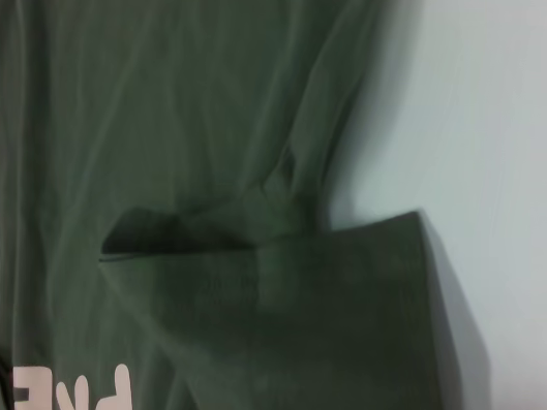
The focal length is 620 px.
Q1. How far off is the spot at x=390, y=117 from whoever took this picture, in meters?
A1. 0.229 meters

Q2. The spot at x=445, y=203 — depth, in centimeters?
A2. 21.1 centimeters

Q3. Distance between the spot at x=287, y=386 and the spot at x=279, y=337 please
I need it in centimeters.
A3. 1.7 centimeters

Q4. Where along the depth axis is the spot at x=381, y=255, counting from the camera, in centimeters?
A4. 21.8 centimeters

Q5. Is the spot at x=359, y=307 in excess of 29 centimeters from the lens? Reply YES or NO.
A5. NO

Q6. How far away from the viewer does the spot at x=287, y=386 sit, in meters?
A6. 0.219 meters

